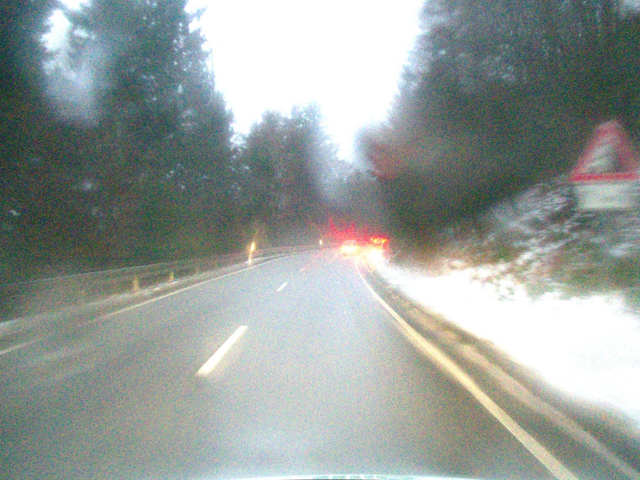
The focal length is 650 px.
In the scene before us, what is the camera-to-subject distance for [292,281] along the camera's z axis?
985 inches

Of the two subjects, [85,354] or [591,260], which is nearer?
[85,354]

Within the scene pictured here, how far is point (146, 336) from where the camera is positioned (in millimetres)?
10133

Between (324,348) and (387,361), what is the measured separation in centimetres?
126

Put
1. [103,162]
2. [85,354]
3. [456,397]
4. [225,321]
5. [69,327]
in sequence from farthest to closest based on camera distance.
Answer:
[103,162], [225,321], [69,327], [85,354], [456,397]

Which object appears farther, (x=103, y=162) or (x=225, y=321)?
(x=103, y=162)

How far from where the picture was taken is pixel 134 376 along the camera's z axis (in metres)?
7.20

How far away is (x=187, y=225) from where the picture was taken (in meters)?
44.1

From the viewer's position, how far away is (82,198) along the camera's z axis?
24747 millimetres

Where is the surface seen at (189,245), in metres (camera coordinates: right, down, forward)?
(-8.82, 0.32, 43.61)

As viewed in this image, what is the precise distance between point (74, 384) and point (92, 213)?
17265 millimetres

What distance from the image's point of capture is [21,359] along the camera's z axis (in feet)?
27.1

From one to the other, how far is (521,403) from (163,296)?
12349 mm

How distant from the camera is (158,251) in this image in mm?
42820

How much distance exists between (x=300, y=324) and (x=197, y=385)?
523 centimetres

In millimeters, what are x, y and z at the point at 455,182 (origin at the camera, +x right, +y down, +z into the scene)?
(8371, -3371, 39648)

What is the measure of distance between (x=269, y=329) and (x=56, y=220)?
46.9 feet

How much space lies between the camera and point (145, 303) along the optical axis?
15539 millimetres

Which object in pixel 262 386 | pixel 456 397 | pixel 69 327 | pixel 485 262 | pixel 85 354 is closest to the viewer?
pixel 456 397

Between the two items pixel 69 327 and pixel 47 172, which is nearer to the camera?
pixel 69 327

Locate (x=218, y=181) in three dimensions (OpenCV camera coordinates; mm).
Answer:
(-9221, -5139, 58988)

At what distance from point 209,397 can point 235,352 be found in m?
2.29

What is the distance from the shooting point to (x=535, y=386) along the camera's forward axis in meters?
6.88
